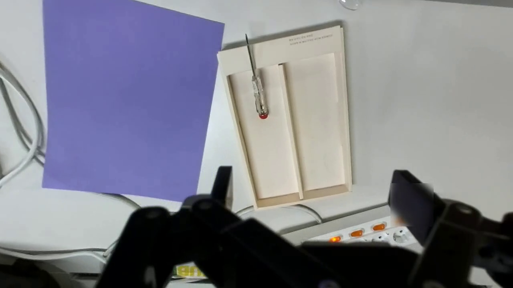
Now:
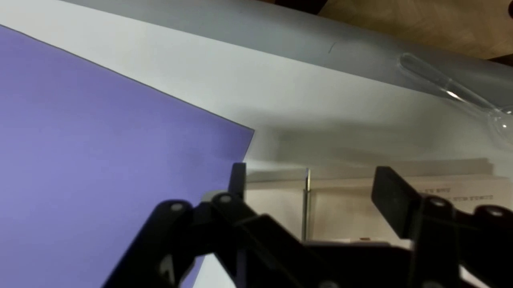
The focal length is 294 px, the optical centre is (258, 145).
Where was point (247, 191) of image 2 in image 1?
[225, 50]
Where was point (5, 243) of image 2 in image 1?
[126, 96]
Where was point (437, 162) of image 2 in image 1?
[314, 24]
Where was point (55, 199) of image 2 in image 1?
[142, 72]
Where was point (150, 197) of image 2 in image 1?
[183, 65]
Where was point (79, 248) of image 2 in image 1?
[157, 94]
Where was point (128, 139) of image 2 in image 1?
[167, 38]
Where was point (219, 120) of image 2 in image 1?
[207, 21]
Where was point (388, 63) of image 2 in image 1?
out of view
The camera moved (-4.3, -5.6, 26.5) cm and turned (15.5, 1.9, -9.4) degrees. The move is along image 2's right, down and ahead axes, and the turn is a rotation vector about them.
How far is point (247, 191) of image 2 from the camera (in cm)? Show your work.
Match in image 1: (225, 50)
Lens distortion: small
Without the rotation = (225, 50) rotated by (-15.5, -1.9, 9.4) degrees = (226, 128)
Disparity in y = 128 - 191 = -63 px
Pixels from centre = 128 - 145 = -17 px
Depth = (focal length * move down - pixels from centre * move ahead) / disparity = (294 * (-5.6) - (-17) * 26.5) / (-63) = (-1646.4 - (-450.5)) / (-63) = -1195.9 / (-63) = 19.0 cm
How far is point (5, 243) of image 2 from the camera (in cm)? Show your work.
Match in image 1: (126, 96)
Lens distortion: small
Without the rotation = (126, 96) rotated by (-15.5, -1.9, 9.4) degrees = (120, 154)
Disparity in x = 120 - 5 = 115 px
Pixels from centre = 120 - 258 = -138 px
Depth = (focal length * move right - pixels from centre * move ahead) / disparity = (294 * (-4.3) - (-138) * 26.5) / 115 = (-1264.2 - (-3657)) / 115 = 2392.8 / 115 = 20.8 cm
